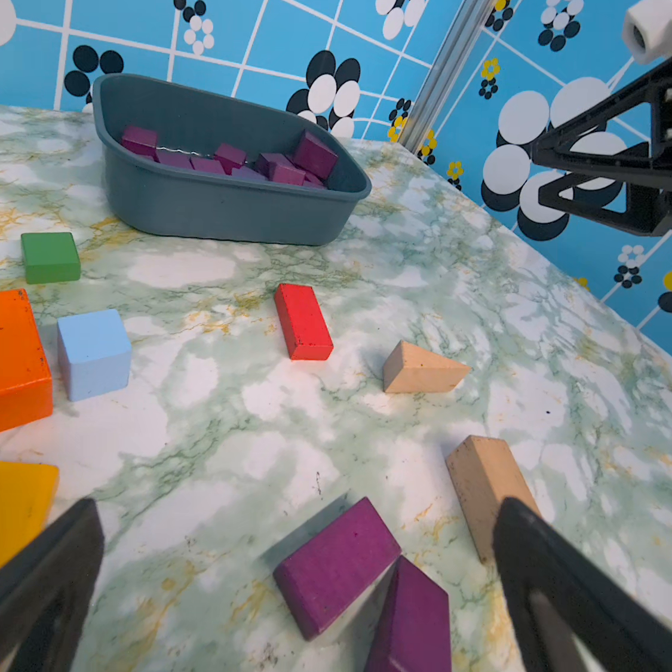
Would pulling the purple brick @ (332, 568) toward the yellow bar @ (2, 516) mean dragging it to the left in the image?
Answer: yes
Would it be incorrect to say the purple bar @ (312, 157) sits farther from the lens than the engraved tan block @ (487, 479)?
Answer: no
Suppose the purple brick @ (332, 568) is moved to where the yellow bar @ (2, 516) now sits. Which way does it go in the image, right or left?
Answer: left
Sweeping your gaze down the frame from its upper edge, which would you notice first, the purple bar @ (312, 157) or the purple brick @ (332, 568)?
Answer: the purple bar
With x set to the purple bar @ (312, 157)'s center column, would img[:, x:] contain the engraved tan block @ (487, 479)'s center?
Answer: yes
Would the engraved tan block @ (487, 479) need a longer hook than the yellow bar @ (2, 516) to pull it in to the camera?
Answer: yes
